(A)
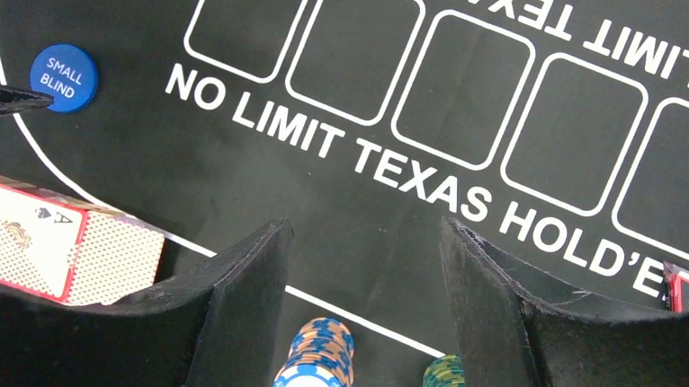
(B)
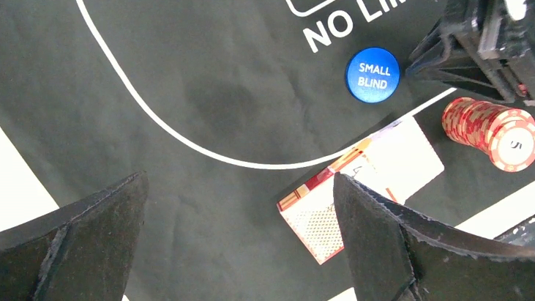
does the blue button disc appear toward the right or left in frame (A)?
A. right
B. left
B
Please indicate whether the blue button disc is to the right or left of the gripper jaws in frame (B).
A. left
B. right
B
